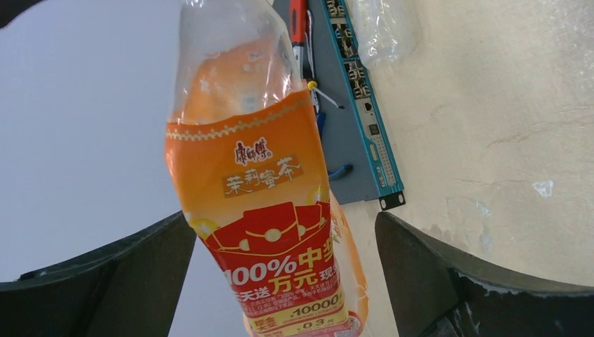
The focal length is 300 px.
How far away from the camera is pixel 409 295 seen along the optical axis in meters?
0.108

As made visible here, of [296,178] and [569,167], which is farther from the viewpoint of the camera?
[569,167]

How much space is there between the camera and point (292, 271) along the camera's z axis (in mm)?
103

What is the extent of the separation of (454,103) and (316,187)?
0.992 feet

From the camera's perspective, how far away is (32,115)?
0.601m

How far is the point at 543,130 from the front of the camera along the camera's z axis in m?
0.259

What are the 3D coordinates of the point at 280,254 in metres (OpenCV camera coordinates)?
(-0.007, 0.028, 0.100)

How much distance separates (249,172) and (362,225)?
1.690ft

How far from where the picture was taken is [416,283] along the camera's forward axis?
0.333ft

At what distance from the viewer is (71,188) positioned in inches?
23.78

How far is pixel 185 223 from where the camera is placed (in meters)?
0.137

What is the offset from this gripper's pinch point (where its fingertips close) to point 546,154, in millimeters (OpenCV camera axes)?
(222, -37, 113)

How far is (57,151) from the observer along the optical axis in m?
0.606

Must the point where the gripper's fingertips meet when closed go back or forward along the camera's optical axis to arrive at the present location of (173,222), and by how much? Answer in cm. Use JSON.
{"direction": "back", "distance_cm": 2.2}

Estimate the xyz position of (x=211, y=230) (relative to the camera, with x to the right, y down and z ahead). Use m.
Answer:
(-0.028, 0.019, 0.094)

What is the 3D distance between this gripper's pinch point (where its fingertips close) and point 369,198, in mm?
324

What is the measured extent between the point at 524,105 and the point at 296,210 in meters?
0.276

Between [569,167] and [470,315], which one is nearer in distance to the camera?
[470,315]

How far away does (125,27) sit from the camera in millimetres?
683

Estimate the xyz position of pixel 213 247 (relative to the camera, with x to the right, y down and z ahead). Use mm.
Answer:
(-28, 25, 96)

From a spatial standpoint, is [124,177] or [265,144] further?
[124,177]

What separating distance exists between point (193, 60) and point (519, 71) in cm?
29.2

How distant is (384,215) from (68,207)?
2.234 feet

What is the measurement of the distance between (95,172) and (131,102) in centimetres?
16.7

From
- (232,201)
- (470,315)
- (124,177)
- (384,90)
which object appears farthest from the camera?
(124,177)

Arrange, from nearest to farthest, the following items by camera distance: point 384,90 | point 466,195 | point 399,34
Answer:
point 466,195, point 399,34, point 384,90

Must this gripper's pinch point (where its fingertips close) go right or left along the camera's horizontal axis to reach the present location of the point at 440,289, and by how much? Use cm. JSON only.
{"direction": "right", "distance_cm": 4.7}
